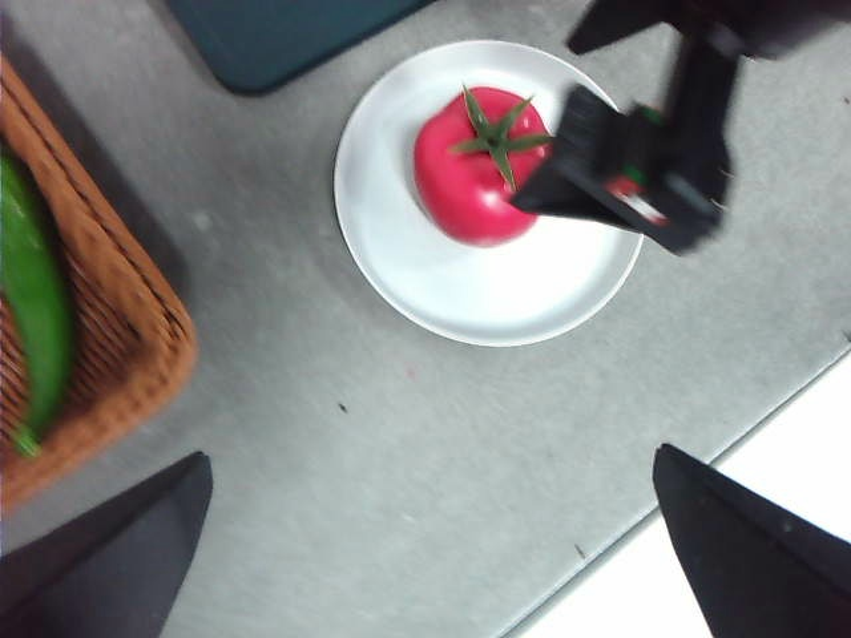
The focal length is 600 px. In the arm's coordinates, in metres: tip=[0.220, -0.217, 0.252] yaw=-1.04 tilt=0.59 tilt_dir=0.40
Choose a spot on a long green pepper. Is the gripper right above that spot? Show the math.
Long green pepper: at (33, 285)
Spot straight below the gripper: (405, 460)
Gap right in the picture ≈ -0.187 m
Gap up in the picture ≈ 0.088 m
Picture right, in the arm's axes = (cos(yaw), sin(yaw)) = (cos(-1.04), sin(-1.04)) = (0.506, -0.862)
Picture up, in the arm's axes = (-sin(yaw), cos(yaw)) = (0.862, 0.506)
Move = gap right × picture right + gap up × picture up = -0.187 × (0.506, -0.862) + 0.088 × (0.862, 0.506) = (-0.019, 0.206) m
Goal = tip + move = (0.220, -0.217) + (-0.019, 0.206) = (0.201, -0.011) m
Length of the move = √((-0.019)² + 0.206²) = 0.207 m
Lined up (within 0.02 m)? 0.207 ≥ 0.02, so no
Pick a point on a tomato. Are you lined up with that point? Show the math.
Tomato: at (466, 186)
Spot straight below the gripper: (405, 460)
Gap right in the picture ≈ 0.030 m
Gap up in the picture ≈ 0.142 m
Picture right, in the arm's axes = (cos(yaw), sin(yaw)) = (cos(-1.04), sin(-1.04)) = (0.506, -0.862)
Picture up, in the arm's axes = (-sin(yaw), cos(yaw)) = (0.862, 0.506)
Move = gap right × picture right + gap up × picture up = 0.030 × (0.506, -0.862) + 0.142 × (0.862, 0.506) = (0.138, 0.046) m
Goal = tip + move = (0.220, -0.217) + (0.138, 0.046) = (0.358, -0.171) m
Length of the move = √(0.138² + 0.046²) = 0.145 m
Lined up (within 0.02 m)? 0.145 ≥ 0.02, so no
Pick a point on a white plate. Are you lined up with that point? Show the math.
White plate: at (529, 289)
Spot straight below the gripper: (405, 460)
Gap right in the picture ≈ 0.075 m
Gap up in the picture ≈ 0.100 m
Picture right, in the arm's axes = (cos(yaw), sin(yaw)) = (cos(-1.04), sin(-1.04)) = (0.506, -0.862)
Picture up, in the arm's axes = (-sin(yaw), cos(yaw)) = (0.862, 0.506)
Move = gap right × picture right + gap up × picture up = 0.075 × (0.506, -0.862) + 0.100 × (0.862, 0.506) = (0.124, -0.014) m
Goal = tip + move = (0.220, -0.217) + (0.124, -0.014) = (0.344, -0.231) m
Length of the move = √(0.124² + (-0.014)²) = 0.125 m
Lined up (within 0.02 m)? 0.125 ≥ 0.02, so no
